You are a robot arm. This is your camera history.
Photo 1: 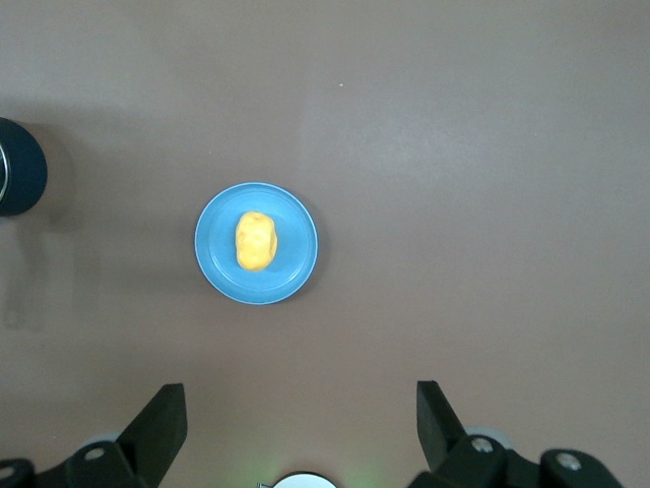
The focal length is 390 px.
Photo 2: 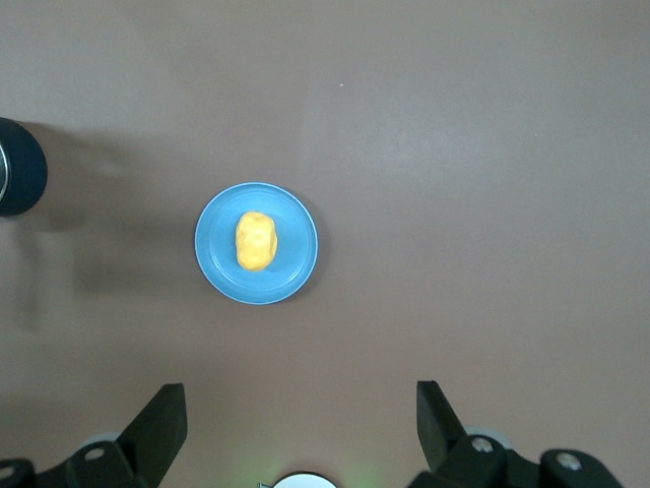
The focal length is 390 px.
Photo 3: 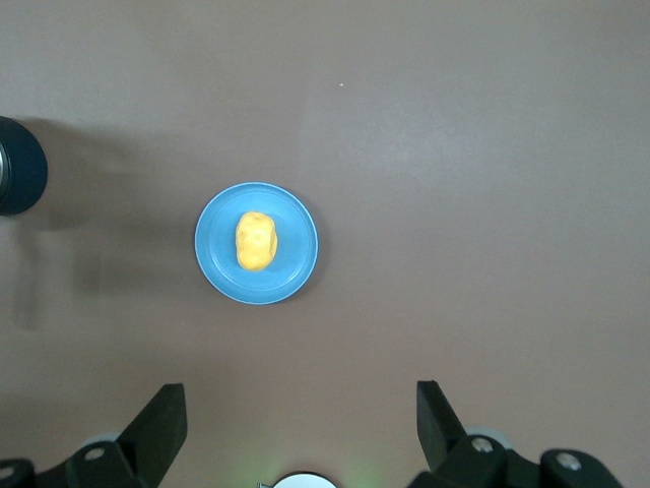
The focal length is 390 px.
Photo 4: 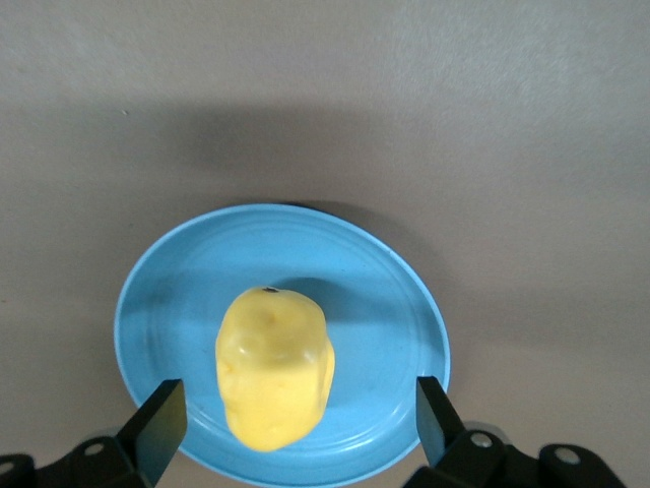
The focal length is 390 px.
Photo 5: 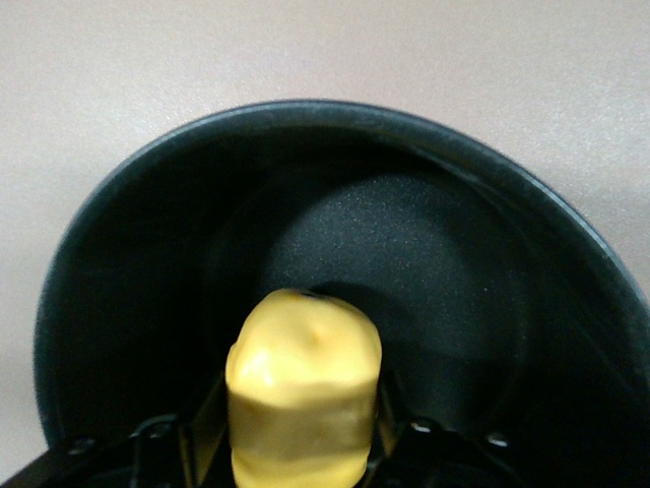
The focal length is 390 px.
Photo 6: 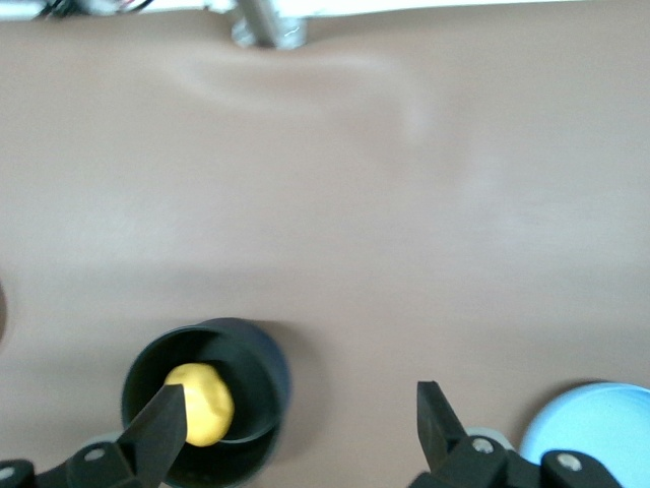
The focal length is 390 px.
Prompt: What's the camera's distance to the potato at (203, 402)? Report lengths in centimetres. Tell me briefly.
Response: 43.8 centimeters from the camera.

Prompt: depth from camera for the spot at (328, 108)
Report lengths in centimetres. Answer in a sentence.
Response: I'd estimate 47.8 centimeters.

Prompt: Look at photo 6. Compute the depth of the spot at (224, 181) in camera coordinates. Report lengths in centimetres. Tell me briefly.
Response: Around 49.0 centimeters.

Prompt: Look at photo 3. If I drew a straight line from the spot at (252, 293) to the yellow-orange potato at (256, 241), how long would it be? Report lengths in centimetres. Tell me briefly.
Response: Approximately 10.3 centimeters.

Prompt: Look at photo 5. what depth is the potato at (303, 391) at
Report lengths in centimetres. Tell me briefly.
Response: 13.7 centimeters.

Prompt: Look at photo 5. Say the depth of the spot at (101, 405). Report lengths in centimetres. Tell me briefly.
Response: Estimated at 13.6 centimeters.

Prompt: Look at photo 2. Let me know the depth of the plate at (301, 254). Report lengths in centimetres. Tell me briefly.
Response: Approximately 64.3 centimeters.

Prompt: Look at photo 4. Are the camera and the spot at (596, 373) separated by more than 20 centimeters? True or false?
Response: True

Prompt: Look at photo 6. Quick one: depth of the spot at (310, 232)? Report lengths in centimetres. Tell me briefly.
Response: Estimated at 47.8 centimeters.

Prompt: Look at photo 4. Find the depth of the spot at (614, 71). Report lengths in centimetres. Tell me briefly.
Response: About 18.7 centimeters.

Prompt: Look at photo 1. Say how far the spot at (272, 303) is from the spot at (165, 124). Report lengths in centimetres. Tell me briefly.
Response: About 33.5 centimeters, straight-line.

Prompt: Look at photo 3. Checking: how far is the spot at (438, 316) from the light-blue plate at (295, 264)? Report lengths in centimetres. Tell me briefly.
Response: Roughly 25.6 centimeters.

